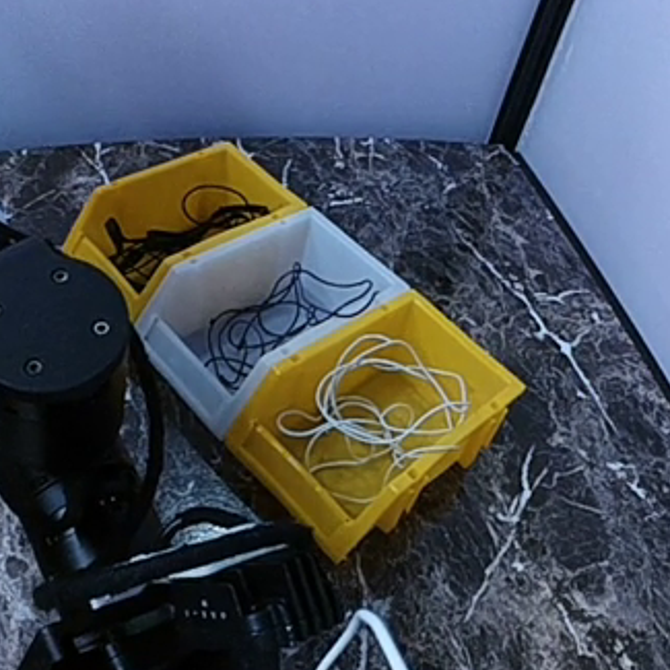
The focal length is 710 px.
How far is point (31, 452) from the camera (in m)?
0.22
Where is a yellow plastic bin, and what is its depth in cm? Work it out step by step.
Position in the image: (275, 458)
Edges: (311, 346), (433, 478)
Size in the image = sqrt((433 - 311)^2 + (478 - 346)^2) = 180 px
Real size ≈ 12.4 cm
Depth = focal length * real size / size in the image = 710 * 12.4 / 180 = 48.9 cm
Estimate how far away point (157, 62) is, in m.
0.69
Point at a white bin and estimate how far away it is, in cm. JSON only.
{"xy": [233, 275], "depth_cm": 54.2}
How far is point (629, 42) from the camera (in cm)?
68.6
